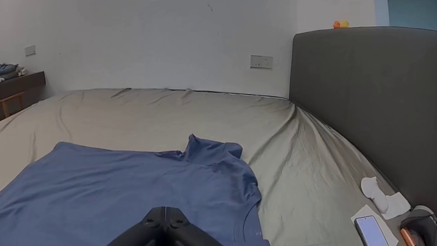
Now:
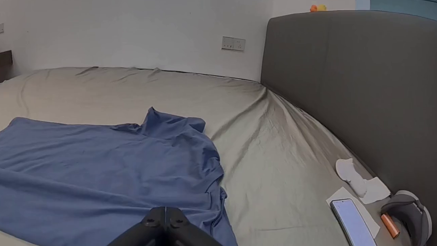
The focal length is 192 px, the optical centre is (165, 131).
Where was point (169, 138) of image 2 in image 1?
[210, 165]
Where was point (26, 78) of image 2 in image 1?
[61, 99]
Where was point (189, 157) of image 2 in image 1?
[231, 182]
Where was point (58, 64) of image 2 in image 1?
[91, 85]
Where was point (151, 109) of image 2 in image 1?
[192, 136]
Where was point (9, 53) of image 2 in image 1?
[42, 74]
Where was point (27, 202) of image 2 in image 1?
[85, 226]
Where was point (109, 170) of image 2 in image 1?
[160, 196]
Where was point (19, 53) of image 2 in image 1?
[51, 74]
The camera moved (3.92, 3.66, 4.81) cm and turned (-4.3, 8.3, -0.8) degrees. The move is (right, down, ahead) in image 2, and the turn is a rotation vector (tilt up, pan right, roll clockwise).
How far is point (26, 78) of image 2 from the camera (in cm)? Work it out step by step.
Same point in image 1: (61, 99)
Lens distortion: too large to triangulate
Depth by eye ≈ 117.8 cm
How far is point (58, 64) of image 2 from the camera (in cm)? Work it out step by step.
Same point in image 1: (91, 85)
Lens distortion: too large to triangulate
Depth by eye ≈ 142.9 cm
